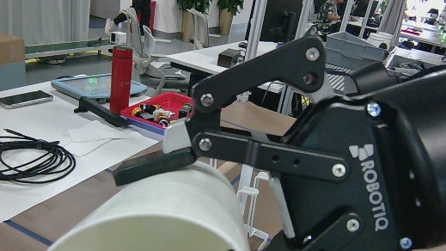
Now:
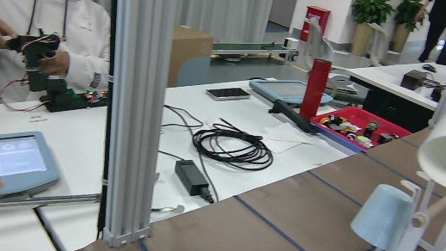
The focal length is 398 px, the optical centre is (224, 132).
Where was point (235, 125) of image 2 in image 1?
[27, 133]
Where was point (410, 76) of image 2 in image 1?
[224, 54]
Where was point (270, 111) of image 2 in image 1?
[76, 110]
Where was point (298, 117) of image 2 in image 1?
[107, 112]
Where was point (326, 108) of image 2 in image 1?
[141, 98]
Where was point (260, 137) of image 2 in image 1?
[58, 142]
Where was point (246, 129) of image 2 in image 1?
[43, 136]
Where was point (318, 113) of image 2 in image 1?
[129, 105]
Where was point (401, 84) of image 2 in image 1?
[218, 64]
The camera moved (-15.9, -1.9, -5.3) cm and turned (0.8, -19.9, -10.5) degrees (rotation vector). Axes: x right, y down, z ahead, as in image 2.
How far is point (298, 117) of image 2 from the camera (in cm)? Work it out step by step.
Match in image 1: (107, 112)
Lens distortion: small
Corrected for the turn = (107, 112) rotated by (-0.8, 19.9, 10.5) degrees = (253, 110)
Parallax in x = 253 − 298 = -45 px
Pixels from centre = 253 − 224 = 29 px
Depth = (focal length × move right − pixels from centre × move ahead) ÷ parallax = (398 × (-15.9) − 29 × (-5.3)) ÷ (-45) = (-6328.2 − (-153.7)) ÷ (-45) = -6174.5 ÷ (-45) = 137.2 cm
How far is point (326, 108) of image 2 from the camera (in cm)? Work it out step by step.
Match in image 1: (141, 98)
Lens distortion: small
Corrected for the turn = (141, 98) rotated by (-0.8, 19.9, 10.5) degrees = (287, 102)
Parallax in x = 287 − 326 = -39 px
Pixels from centre = 287 − 224 = 63 px
Depth = (focal length × move right − pixels from centre × move ahead) ÷ parallax = (398 × (-15.9) − 63 × (-5.3)) ÷ (-39) = (-6328.2 − (-333.9)) ÷ (-39) = -5994.3 ÷ (-39) = 153.7 cm
